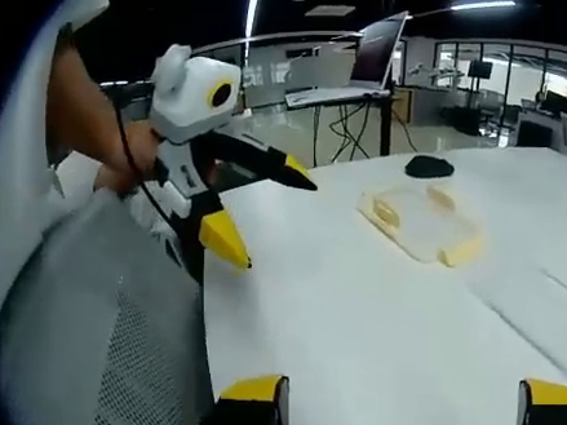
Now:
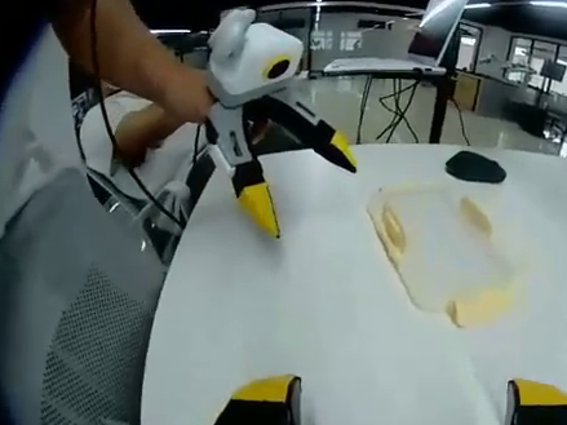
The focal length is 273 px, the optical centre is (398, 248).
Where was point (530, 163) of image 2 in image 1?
[474, 156]
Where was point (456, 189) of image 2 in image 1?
[419, 184]
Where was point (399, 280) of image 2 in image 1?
[399, 247]
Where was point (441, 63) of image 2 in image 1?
[385, 86]
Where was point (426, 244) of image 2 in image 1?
[410, 223]
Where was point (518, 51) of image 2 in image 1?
[444, 56]
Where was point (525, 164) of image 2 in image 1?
[470, 158]
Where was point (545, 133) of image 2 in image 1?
[481, 131]
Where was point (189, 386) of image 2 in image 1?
[258, 356]
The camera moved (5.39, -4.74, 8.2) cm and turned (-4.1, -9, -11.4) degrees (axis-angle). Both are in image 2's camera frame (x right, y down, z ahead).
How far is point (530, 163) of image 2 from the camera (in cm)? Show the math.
In image 1: (474, 156)
Lens distortion: too large to triangulate
Depth by eye ≈ 51.2 cm
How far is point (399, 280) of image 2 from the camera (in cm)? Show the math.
In image 1: (399, 247)
Lens distortion: small
With the camera's turn undone = (399, 247) rotated by (4.1, 9, 11.4) degrees = (444, 232)
Shift in y = 232 - 280 = -48 px
Pixels from centre = 232 - 248 = -16 px
Depth = (focal length * move down - pixels from centre * move ahead) / shift = (273 * (-4.74) - (-16) * 8.2) / (-48) = (-1294.02 - (-131.2)) / (-48) = -1162.82 / (-48) = 24.2 cm
